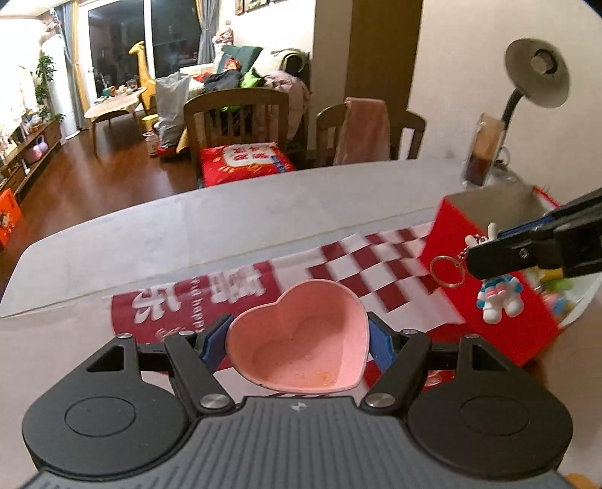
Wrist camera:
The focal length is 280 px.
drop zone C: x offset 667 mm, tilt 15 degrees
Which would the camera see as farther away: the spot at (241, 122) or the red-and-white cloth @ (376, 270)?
the spot at (241, 122)
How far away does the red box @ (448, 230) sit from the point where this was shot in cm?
approximately 29 cm
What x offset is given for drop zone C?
667 mm
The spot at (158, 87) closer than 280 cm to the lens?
yes
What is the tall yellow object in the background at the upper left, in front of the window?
It is a giraffe figure.
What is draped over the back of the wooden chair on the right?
A pinkish-brown cloth is draped over the back of that chair.
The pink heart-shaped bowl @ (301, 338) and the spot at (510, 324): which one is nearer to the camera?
the pink heart-shaped bowl @ (301, 338)
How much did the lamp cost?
The photo can't show what the lamp cost, so I can't tell.
